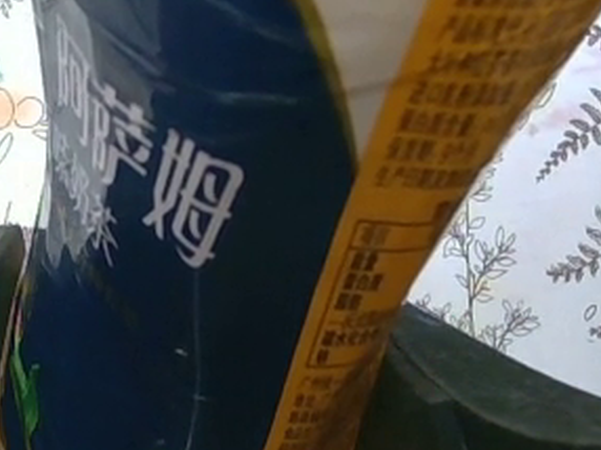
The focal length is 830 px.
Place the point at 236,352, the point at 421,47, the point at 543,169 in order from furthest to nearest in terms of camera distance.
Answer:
the point at 543,169, the point at 236,352, the point at 421,47

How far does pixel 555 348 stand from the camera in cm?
25.3

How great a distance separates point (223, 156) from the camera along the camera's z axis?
0.062 meters

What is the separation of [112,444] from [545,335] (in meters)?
0.186

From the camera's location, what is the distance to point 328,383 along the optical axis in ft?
0.269

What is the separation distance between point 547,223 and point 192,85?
0.215 meters

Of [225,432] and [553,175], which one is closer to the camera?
[225,432]

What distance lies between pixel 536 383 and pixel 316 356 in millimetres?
25

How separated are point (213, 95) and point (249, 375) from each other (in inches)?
1.18

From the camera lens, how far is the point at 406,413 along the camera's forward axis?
88mm

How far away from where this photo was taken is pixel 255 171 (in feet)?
0.204

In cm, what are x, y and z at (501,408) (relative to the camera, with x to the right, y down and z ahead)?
(1.8, 1.6, 7.9)

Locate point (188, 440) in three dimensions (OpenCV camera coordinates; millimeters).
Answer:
(-12, 22, 85)

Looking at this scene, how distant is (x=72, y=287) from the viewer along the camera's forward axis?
82 mm

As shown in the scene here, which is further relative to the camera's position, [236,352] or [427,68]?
[236,352]

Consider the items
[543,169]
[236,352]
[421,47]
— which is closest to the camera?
[421,47]

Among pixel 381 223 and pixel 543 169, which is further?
pixel 543 169

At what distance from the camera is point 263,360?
77 mm

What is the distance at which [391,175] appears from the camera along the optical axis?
0.204ft

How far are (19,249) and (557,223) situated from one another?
0.566 ft

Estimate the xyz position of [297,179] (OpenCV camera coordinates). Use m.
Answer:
(0.000, -0.003, 0.062)

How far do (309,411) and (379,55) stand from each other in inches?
1.64

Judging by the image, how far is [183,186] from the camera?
6.5 cm
